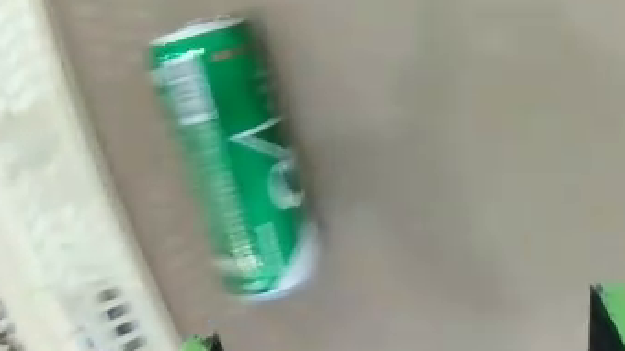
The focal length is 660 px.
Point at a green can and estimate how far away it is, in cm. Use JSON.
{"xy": [210, 72], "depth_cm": 27.5}
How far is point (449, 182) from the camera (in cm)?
32.9
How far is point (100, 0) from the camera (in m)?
0.315
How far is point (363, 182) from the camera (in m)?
0.333
